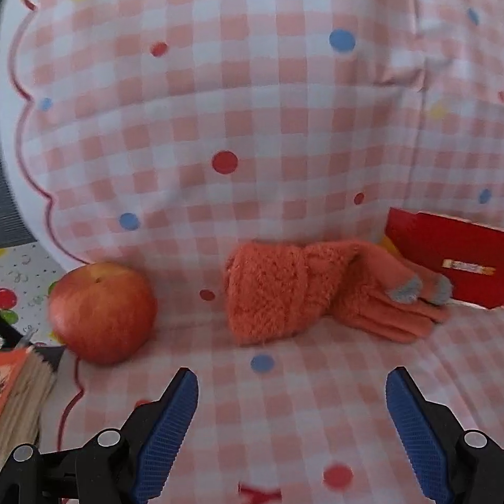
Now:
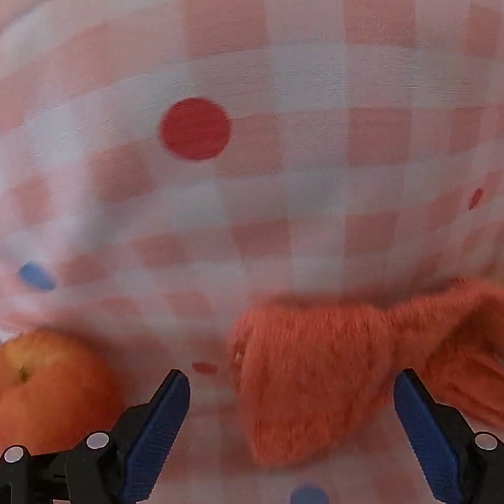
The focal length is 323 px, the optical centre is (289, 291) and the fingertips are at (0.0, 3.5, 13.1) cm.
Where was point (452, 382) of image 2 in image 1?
[360, 311]
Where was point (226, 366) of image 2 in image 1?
[220, 289]
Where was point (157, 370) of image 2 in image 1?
[177, 295]
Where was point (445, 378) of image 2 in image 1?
[355, 308]
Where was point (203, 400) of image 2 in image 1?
[203, 317]
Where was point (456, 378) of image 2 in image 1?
[362, 308]
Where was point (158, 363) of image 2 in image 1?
[179, 289]
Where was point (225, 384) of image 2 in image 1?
[218, 307]
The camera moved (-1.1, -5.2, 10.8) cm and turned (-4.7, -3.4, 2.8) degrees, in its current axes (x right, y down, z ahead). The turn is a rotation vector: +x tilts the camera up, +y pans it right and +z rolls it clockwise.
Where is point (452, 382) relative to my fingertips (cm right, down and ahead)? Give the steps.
Match in image 1: (360, 311)
Lens distortion: too large to triangulate
Depth ≈ 14.0 cm
Right of the camera ≈ 8.0 cm
Down from the camera ≈ 4.5 cm
From the fingertips = (right, down, depth) − fingertips = (8.0, 4.5, 14.0) − (0.0, 3.5, 13.1) = (8.0, 1.0, 0.9) cm
Would closing now pinch that exact spot? no
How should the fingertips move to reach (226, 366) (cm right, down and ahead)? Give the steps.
Match in image 1: (220, 289)
Lens distortion: small
With the camera's turn undone = (220, 289) rotated by (4.7, 3.4, -2.8) degrees = (239, 265)
Disparity in y = 265 − 366 = -101 px
Pixels from centre = 265 − 291 = -26 px
Depth = (focal length × move down − pixels from centre × move ahead) / disparity = (323 × (-5.2) − (-26) × 10.8) / (-101) = (-1679.6 − (-280.8)) / (-101) = -1398.8 / (-101) = 13.8 cm
Right of the camera = (x − centre x) × depth / focal length = (226 − 289) × 13.8 / 323 = -2.7 cm
Down from the camera = (y − centre y) × depth / focal length = (366 − 291) × 13.8 / 323 = 3.2 cm
From the fingertips = (right, down, depth) − fingertips = (-2.7, 3.2, 13.8) − (0.0, 3.5, 13.1) = (-2.7, -0.3, 0.7) cm
Would closing now pinch that exact spot? maybe
